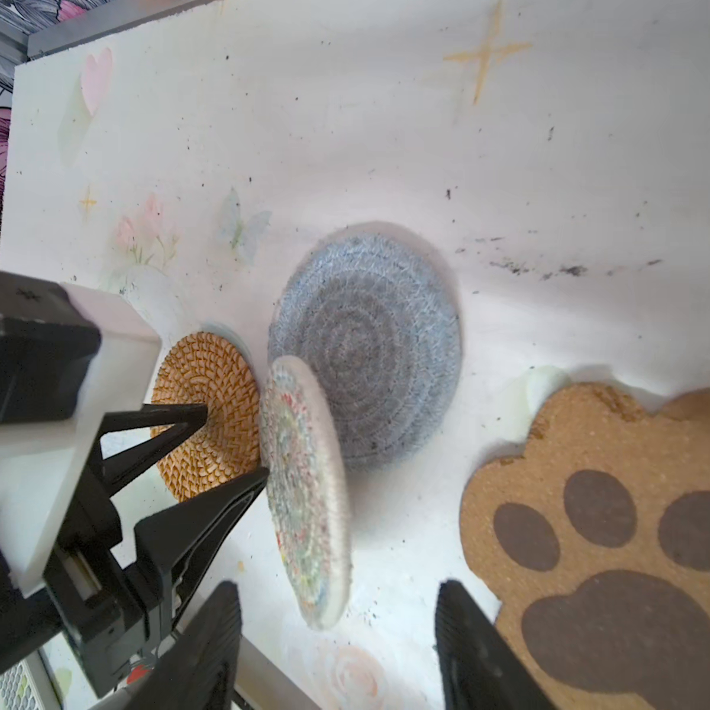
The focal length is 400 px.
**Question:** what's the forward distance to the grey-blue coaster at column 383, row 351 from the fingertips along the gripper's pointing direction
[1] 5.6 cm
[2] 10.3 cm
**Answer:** [2] 10.3 cm

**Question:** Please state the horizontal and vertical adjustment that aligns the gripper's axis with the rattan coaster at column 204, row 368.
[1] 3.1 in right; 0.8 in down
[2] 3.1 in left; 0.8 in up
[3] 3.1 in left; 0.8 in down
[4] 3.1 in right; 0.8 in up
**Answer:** [3] 3.1 in left; 0.8 in down

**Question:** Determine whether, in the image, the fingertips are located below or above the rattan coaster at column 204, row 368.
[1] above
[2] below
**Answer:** [2] below

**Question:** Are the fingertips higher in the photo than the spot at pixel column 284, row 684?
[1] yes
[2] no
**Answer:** [1] yes

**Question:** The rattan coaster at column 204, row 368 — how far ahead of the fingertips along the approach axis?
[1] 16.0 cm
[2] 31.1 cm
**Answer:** [1] 16.0 cm

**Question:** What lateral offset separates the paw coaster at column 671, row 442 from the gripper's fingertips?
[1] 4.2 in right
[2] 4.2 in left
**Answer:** [1] 4.2 in right

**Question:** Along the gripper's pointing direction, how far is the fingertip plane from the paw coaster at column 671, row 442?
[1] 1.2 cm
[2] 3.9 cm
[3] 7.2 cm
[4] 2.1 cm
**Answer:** [2] 3.9 cm

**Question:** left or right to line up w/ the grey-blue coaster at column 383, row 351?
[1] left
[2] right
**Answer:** [2] right

